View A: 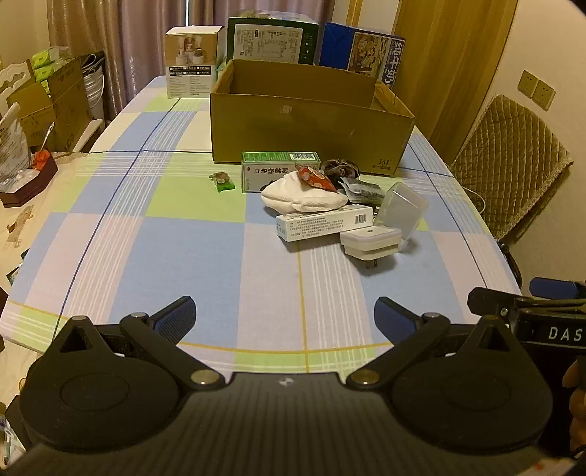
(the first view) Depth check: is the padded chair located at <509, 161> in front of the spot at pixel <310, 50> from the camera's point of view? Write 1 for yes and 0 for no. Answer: 0
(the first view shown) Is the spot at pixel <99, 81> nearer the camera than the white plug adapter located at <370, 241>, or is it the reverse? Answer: The white plug adapter located at <370, 241>, I think.
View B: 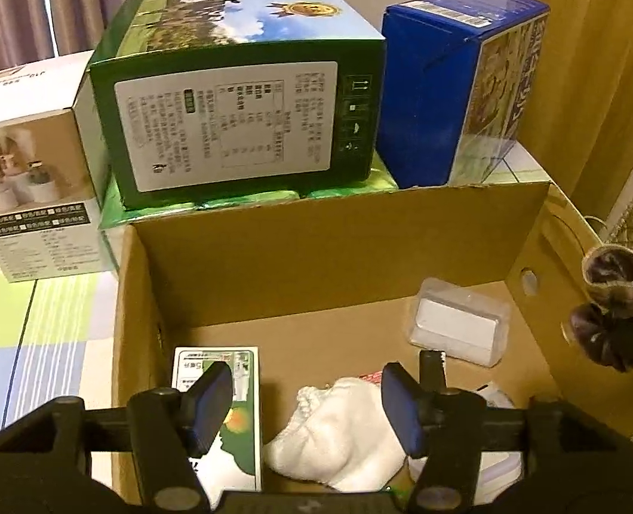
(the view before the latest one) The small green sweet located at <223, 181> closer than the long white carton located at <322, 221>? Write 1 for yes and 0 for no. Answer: 0
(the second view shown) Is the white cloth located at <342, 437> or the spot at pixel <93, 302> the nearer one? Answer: That would be the white cloth located at <342, 437>.
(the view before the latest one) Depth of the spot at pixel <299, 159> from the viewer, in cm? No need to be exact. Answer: The spot at pixel <299, 159> sits about 39 cm away.
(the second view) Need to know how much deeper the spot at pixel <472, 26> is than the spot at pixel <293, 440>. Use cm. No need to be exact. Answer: 4 cm behind.
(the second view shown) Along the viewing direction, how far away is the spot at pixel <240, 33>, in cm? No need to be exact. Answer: 27 cm.
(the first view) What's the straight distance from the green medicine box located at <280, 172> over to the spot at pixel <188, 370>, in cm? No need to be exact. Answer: Somewhere around 36 cm.
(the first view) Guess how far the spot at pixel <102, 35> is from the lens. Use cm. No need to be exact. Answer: Depth: 102 cm.
